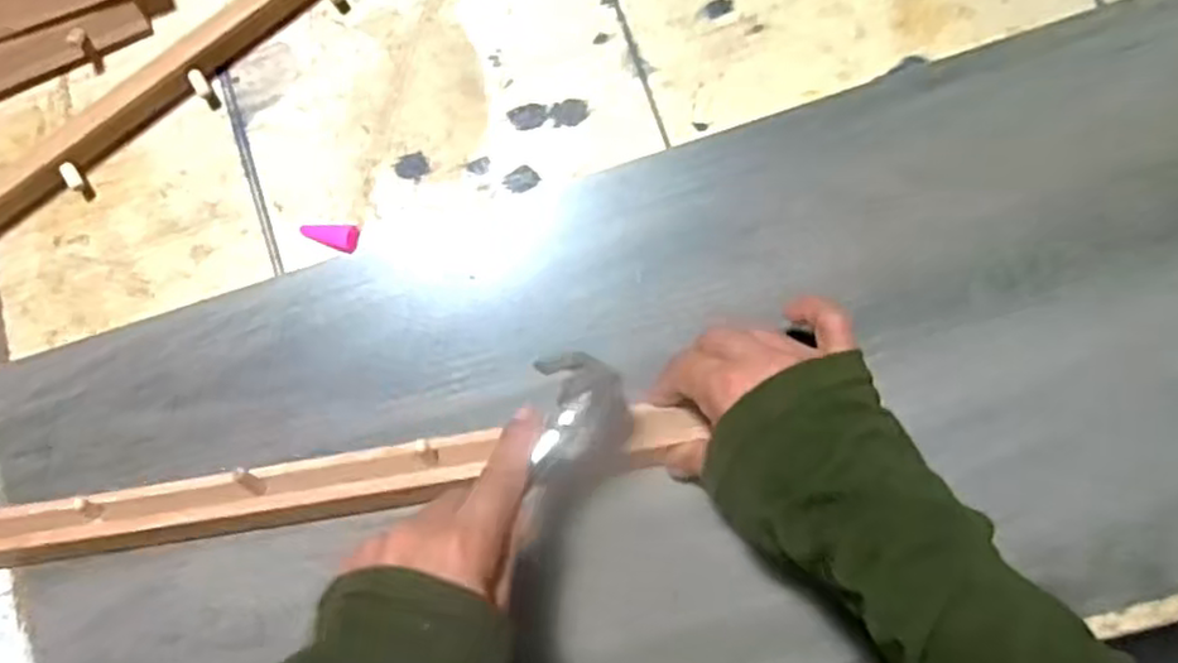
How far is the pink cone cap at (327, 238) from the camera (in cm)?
49.7
